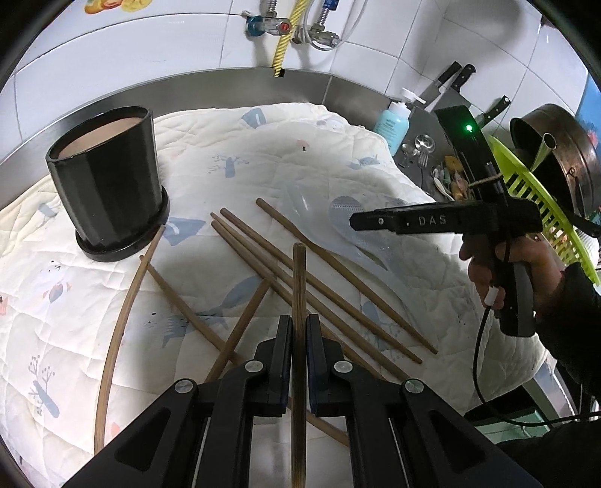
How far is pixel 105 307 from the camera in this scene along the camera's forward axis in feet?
0.450

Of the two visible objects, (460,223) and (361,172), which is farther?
(361,172)

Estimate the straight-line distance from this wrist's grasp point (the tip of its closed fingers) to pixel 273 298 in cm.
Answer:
5.8

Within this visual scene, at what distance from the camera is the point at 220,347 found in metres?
0.148

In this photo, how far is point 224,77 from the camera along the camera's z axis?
271mm

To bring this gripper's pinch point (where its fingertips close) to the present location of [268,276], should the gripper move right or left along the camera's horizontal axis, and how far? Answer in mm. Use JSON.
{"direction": "left", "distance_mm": 27}

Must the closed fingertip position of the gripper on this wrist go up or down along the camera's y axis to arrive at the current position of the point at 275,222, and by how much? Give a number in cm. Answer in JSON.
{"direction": "up", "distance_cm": 7.4}

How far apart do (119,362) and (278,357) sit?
0.133 m

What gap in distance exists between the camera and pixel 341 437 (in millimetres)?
125

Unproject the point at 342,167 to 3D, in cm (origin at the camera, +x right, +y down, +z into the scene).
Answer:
(6.4, -14.6, 33.7)

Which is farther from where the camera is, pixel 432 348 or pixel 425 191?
pixel 425 191

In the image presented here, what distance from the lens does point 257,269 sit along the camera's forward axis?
0.193 meters

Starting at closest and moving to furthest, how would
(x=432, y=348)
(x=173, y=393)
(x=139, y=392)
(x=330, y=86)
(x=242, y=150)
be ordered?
(x=173, y=393) < (x=139, y=392) < (x=432, y=348) < (x=242, y=150) < (x=330, y=86)

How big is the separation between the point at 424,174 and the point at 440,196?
0.260 feet

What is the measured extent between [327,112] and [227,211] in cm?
39.1

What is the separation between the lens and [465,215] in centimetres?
12.7

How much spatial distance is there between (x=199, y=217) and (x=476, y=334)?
331 millimetres

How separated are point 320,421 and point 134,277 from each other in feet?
0.606

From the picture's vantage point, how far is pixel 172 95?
232 mm

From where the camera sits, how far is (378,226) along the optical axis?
20.4cm

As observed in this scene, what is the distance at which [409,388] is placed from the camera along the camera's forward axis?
0.064 meters

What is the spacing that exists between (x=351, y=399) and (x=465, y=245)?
0.177m

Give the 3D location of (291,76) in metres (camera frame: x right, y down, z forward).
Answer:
(-0.020, -0.381, 0.366)

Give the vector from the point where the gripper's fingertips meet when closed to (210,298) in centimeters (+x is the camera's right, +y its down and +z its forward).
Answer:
(-7.1, -0.5, 4.0)

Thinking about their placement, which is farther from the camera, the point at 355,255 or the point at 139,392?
the point at 355,255

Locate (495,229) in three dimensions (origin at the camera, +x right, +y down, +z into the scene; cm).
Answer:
(13.3, -2.1, 11.6)

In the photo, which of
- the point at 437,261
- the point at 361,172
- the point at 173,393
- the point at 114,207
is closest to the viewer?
the point at 173,393
